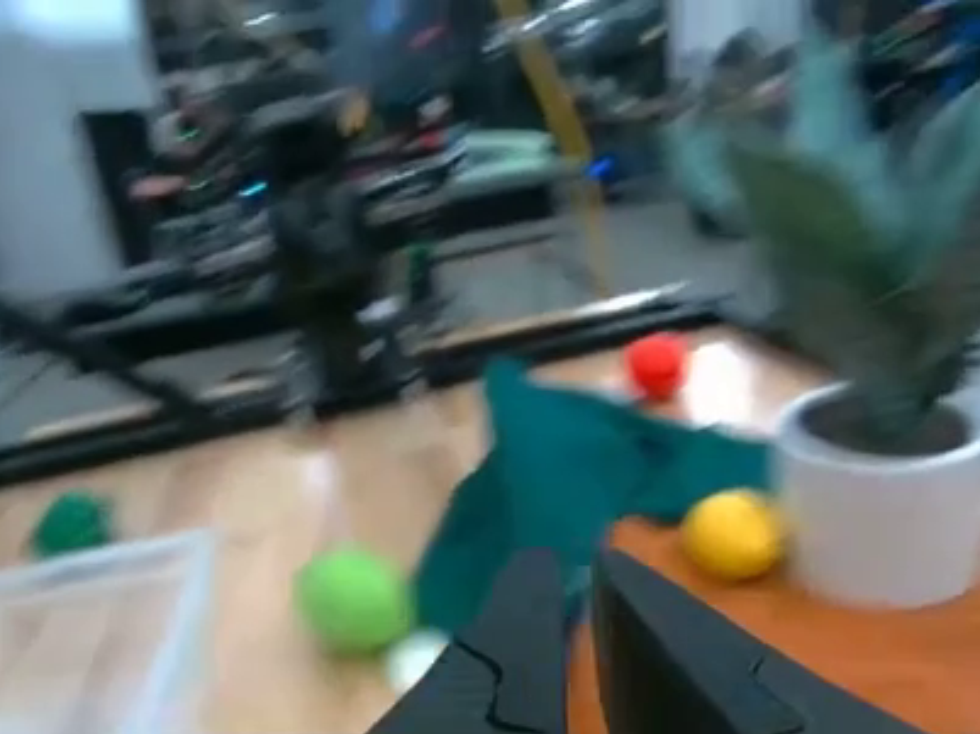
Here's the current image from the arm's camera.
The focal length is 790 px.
- With x increasing to the right across the image, is the x-coordinate of the green fruit seen at [354, 598] less than that of the yellow toy lemon?
- Yes.
- If I'm facing the camera, should I look to my left or right of the green fruit seen at [354, 598] to find the yellow toy lemon?
- Left.
